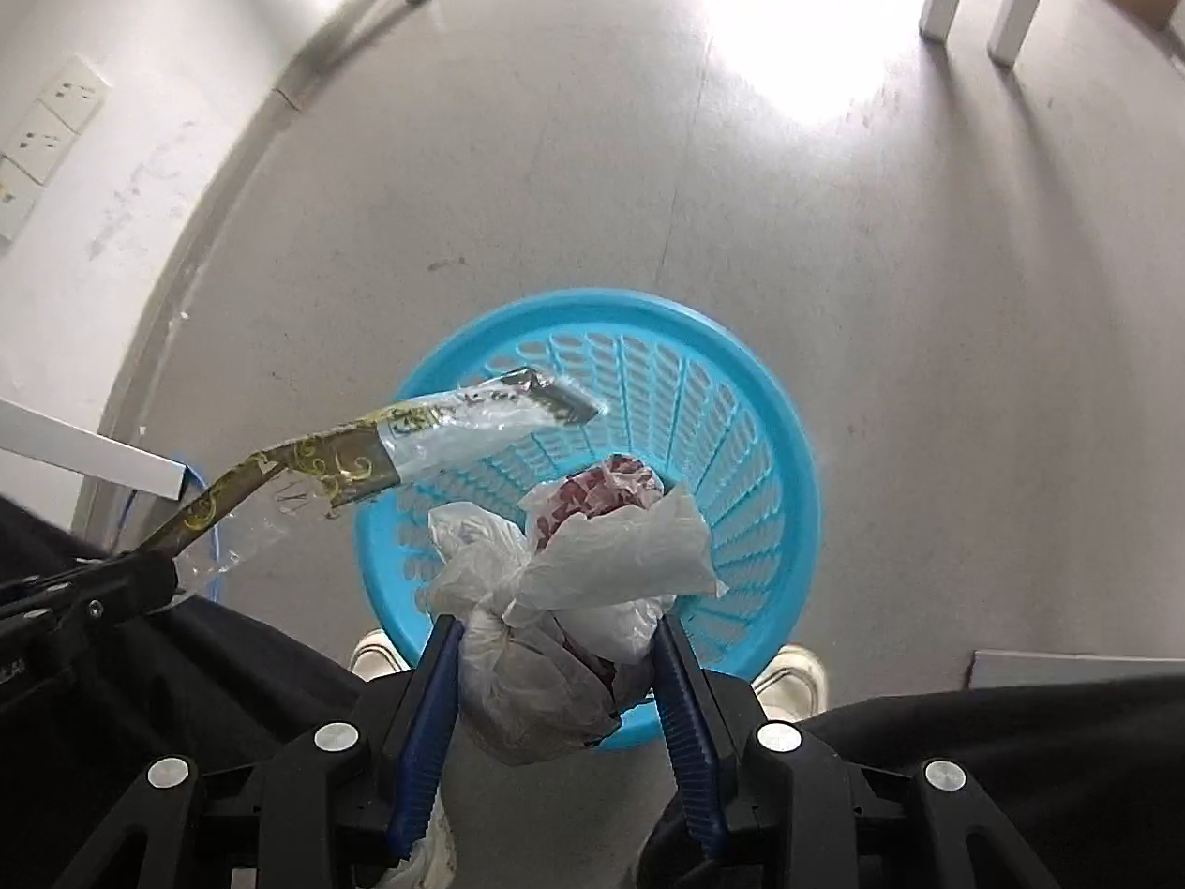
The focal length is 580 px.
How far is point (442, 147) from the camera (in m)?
0.706
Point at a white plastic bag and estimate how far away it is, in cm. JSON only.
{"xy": [562, 619], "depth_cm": 11.1}
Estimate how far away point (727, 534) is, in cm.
44.6
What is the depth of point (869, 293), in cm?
55.3
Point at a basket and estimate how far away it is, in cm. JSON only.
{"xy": [698, 407], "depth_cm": 38.9}
